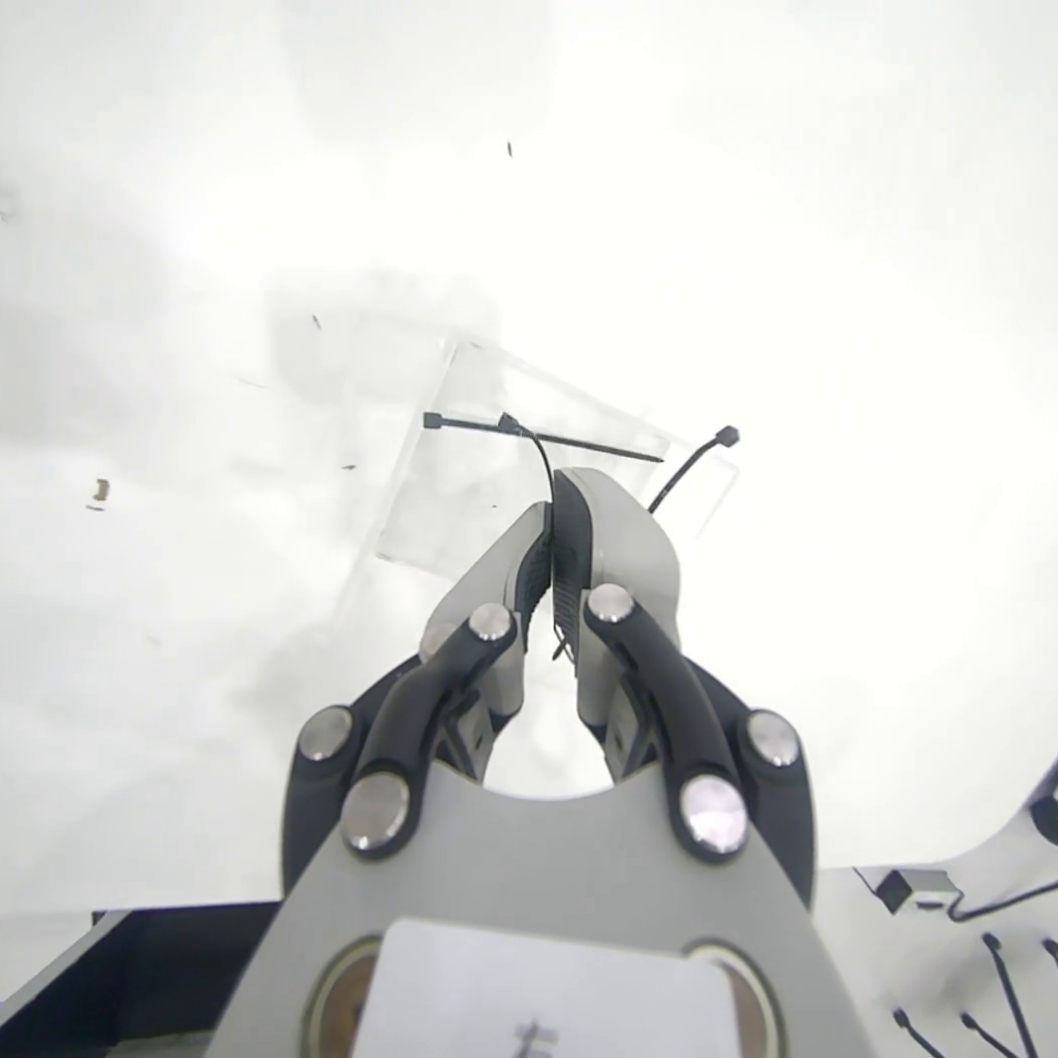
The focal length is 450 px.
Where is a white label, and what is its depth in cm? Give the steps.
Position in the image: (449, 990)
Edges: (371, 988), (730, 988)
Size in the image = 730 - 371 = 359 px
Real size ≈ 3.7 cm
Depth = focal length × real size / size in the image = 450 × 3.7 / 359 = 4.6 cm
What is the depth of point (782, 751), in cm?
6.6
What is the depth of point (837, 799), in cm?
26.4
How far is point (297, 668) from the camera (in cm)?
17.8
